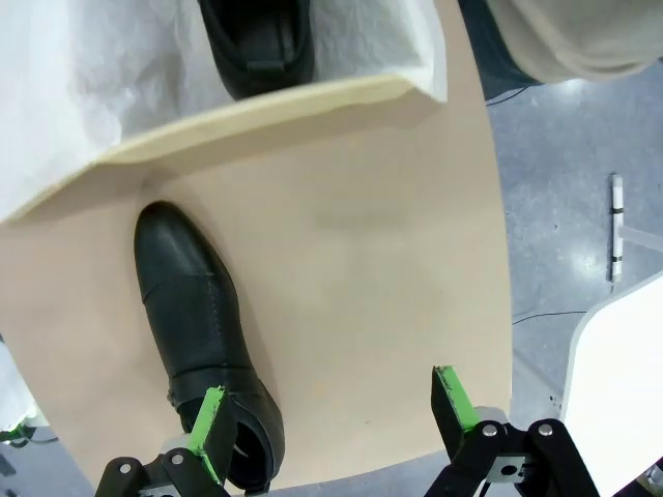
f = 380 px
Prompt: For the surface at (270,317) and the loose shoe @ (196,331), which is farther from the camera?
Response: surface at (270,317)

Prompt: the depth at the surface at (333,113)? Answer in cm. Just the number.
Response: 31.0

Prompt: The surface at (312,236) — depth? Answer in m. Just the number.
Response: 0.335

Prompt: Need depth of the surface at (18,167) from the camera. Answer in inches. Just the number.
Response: 8.9

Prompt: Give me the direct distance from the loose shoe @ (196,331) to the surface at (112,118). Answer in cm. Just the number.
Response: 17.0

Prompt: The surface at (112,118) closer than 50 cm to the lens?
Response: Yes

